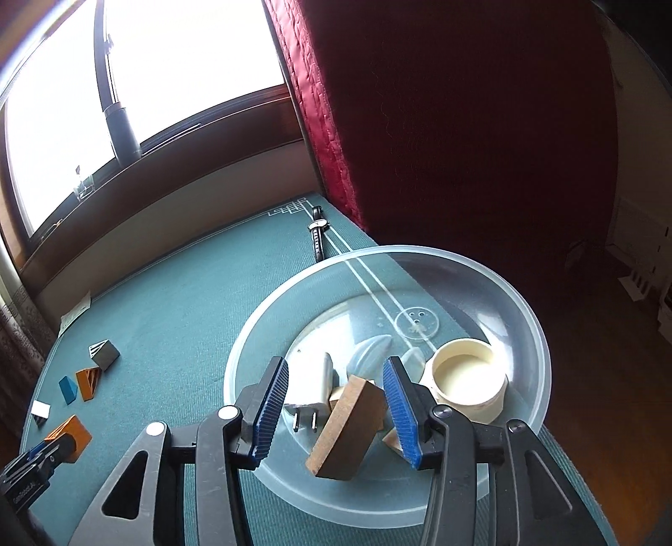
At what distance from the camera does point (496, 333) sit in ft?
0.57

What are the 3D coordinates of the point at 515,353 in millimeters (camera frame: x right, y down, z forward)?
(125, 41, 148)

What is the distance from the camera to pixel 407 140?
1.031ft

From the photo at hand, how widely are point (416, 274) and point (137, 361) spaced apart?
0.35 metres

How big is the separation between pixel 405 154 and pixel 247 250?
28.5cm

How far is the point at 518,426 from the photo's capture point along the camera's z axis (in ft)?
0.21

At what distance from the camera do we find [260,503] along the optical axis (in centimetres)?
12.2

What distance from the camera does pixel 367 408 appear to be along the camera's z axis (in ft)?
0.42

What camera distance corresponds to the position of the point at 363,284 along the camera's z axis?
266mm

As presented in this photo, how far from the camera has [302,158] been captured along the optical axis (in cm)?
52.2

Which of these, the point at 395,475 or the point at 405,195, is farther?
the point at 405,195

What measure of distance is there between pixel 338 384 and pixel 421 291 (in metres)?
0.12

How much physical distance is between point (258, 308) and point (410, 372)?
0.14m

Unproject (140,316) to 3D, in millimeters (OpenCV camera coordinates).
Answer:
(-315, 33, 325)

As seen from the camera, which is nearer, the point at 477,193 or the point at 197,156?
the point at 477,193

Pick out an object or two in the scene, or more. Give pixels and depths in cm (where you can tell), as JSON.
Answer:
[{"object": "white plug adapter", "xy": [313, 395], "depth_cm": 15.7}, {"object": "wristwatch", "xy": [318, 235], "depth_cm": 33.8}, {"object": "clear plastic bowl", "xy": [420, 249]}, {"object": "cream round cup", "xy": [466, 382], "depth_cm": 14.7}, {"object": "brown wooden block", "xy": [349, 429], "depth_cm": 12.1}]

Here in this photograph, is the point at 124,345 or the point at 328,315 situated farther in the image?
the point at 124,345

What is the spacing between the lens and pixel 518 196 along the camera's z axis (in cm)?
42.8
